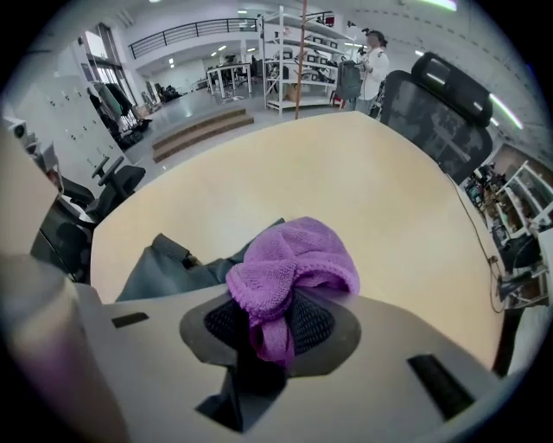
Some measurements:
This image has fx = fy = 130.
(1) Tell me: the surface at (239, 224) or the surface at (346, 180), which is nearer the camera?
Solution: surface at (239, 224)
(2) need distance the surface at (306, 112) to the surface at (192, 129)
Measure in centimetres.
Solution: 235.0
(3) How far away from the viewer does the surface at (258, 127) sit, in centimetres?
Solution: 198.1
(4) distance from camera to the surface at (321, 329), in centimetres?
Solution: 5.8
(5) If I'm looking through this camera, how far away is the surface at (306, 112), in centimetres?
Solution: 234.1
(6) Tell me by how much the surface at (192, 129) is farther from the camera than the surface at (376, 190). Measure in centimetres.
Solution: 169.9
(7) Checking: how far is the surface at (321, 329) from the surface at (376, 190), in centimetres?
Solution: 23.0
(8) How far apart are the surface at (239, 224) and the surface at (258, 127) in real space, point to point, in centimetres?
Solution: 241.8
